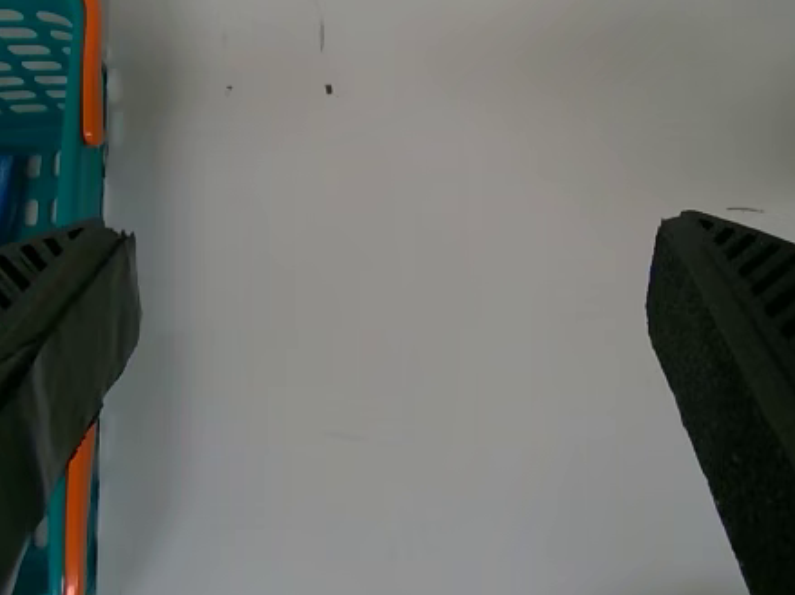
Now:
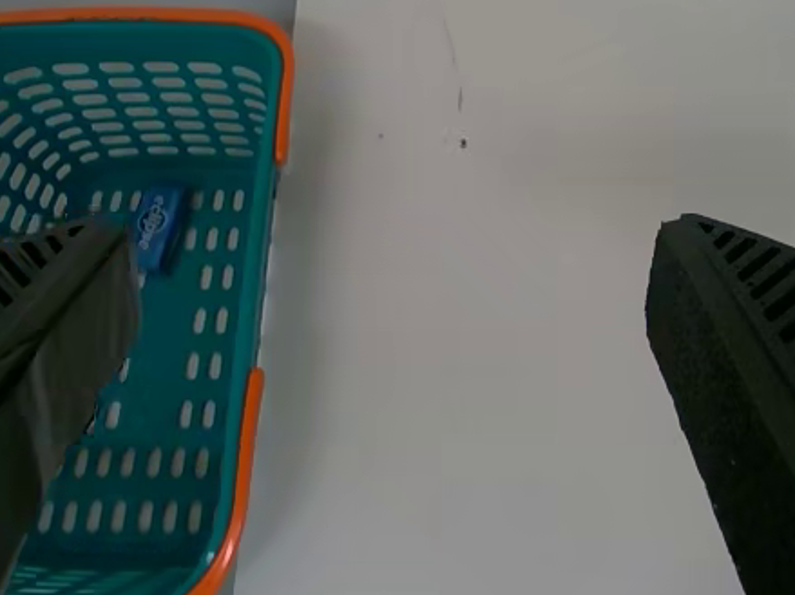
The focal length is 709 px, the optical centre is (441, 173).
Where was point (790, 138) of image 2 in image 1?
[701, 54]
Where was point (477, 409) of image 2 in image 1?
[363, 403]
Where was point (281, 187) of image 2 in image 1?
[111, 160]
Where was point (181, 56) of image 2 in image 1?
out of view
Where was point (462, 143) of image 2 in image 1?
[327, 89]
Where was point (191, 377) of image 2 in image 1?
hidden
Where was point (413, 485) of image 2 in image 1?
[296, 497]
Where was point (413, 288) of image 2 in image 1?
[281, 269]
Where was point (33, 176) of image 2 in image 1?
out of view
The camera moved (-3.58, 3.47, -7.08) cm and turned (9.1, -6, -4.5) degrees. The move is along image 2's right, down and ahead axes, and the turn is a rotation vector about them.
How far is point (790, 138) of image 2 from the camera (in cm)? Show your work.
In image 1: (701, 54)
Lens distortion: small
Corrected for the turn = (701, 54) rotated by (-9.1, 6, 4.5) degrees = (790, 189)
Shift in y = 189 - 138 = 51 px
Pixels from centre = 189 - 173 = 16 px
Depth = (focal length · move down - pixels from centre · move ahead) / shift = (709 · 3.47 - 16 · (-7.08)) / 51 = (2460.23 - (-113.28)) / 51 = 2573.51 / 51 = 50.5 cm
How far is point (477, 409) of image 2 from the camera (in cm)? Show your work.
In image 1: (363, 403)
Lens distortion: small
Corrected for the turn = (363, 403) rotated by (-9.1, 6, 4.5) degrees = (411, 529)
Shift in y = 529 - 409 = 120 px
Pixels from centre = 529 - 173 = 356 px
Depth = (focal length · move down - pixels from centre · move ahead) / shift = (709 · 3.47 - 356 · (-7.08)) / 120 = (2460.23 - (-2520.48)) / 120 = 4980.71 / 120 = 41.5 cm
